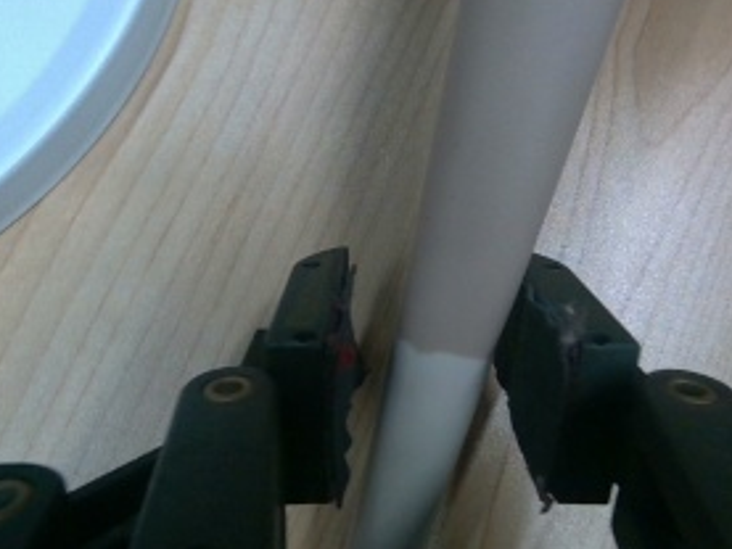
Q: What is the distance between the spot at (532, 180) and the spot at (17, 270), measured point to point, in inches? A rough figure will do. Number only.
A: 4
Q: Point to a handle. If something is missing from the image, reply 'can't see it'.
A: (513, 133)
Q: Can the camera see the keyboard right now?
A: no
Q: the spot at (389, 502) further than 6.6 inches from cam
A: no
